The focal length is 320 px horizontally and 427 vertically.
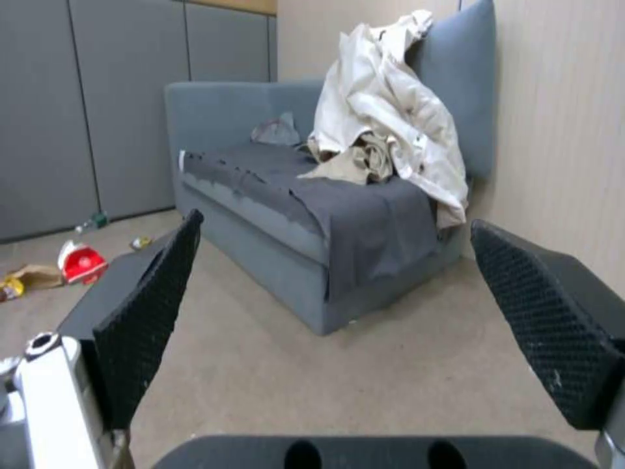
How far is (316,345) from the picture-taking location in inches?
32.34

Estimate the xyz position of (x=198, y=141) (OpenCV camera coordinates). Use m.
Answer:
(-0.602, -0.372, 1.670)

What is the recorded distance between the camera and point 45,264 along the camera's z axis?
1.252 metres

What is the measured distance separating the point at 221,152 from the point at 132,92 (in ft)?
1.891

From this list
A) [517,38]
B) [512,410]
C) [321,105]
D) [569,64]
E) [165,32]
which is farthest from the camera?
[165,32]

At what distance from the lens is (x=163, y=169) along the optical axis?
175.3cm

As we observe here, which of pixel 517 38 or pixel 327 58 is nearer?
pixel 517 38

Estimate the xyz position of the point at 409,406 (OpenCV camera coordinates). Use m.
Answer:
(0.199, 0.267, 0.655)

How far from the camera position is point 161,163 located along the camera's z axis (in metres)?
1.740

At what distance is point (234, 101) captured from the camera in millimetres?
1732

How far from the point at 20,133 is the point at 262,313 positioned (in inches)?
52.04

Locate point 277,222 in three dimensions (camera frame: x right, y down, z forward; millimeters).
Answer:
(-102, -26, 896)

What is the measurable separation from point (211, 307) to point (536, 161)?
109.3cm

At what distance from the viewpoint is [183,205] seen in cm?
167.2

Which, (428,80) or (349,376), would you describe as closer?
(349,376)

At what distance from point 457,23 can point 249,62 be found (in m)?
1.246

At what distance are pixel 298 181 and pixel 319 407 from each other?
0.491 meters

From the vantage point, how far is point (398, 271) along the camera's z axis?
0.892 m

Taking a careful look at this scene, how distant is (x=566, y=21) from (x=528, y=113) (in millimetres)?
203

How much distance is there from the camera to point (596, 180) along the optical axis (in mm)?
912

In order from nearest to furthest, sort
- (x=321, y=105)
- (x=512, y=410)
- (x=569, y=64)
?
(x=512, y=410) → (x=569, y=64) → (x=321, y=105)

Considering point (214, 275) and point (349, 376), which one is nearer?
point (349, 376)

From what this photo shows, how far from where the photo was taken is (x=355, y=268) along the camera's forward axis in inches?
31.89
